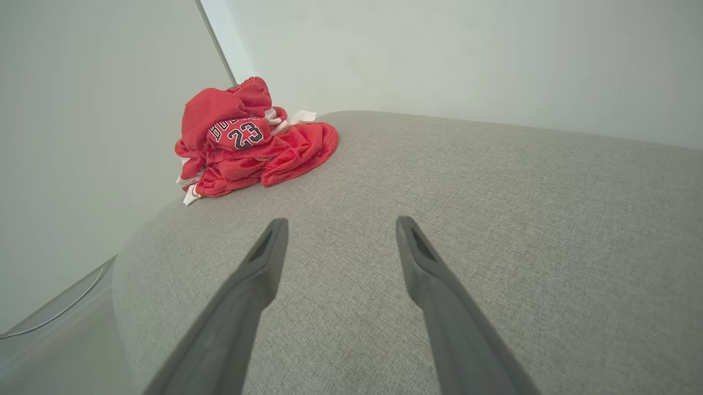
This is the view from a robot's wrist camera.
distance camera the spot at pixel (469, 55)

18.5in

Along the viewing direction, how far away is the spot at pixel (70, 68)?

25.5in

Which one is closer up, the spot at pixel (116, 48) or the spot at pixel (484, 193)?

the spot at pixel (484, 193)

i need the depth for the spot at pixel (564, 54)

14.9in

